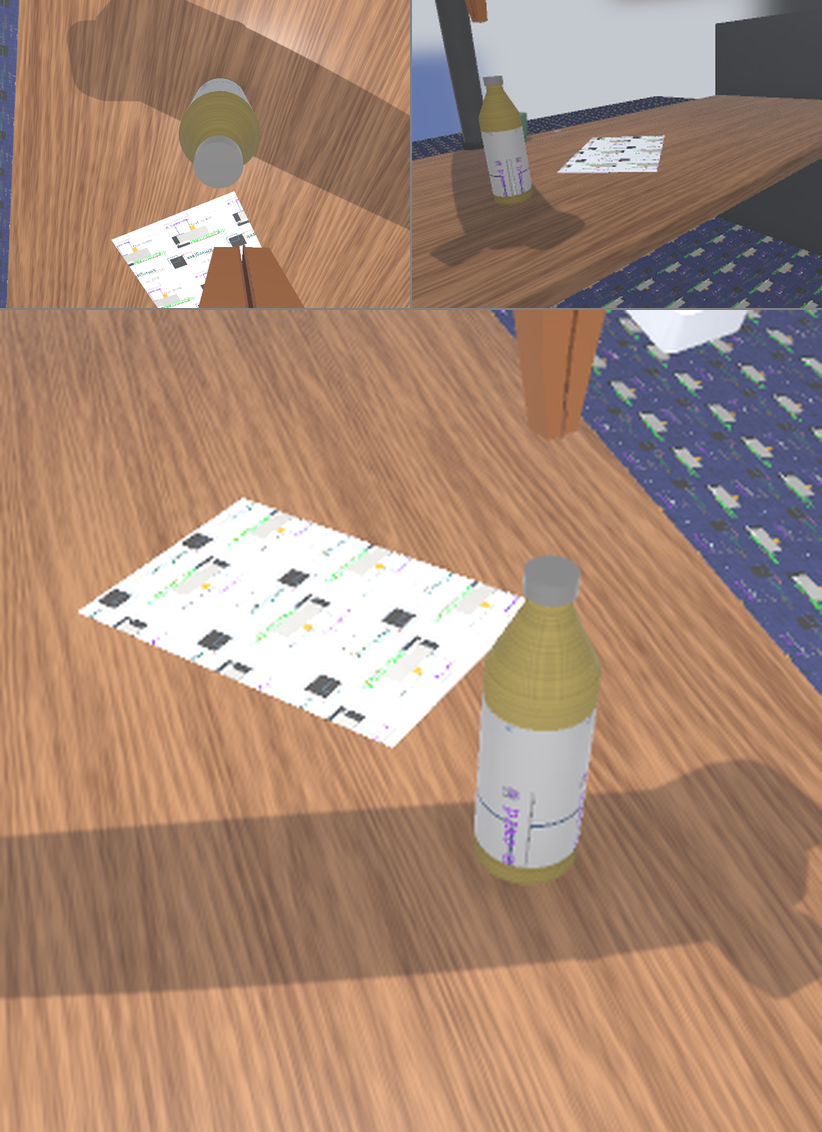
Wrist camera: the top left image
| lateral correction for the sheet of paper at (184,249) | left |
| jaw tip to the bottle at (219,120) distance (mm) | 120 |
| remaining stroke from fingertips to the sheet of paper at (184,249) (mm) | 295 |
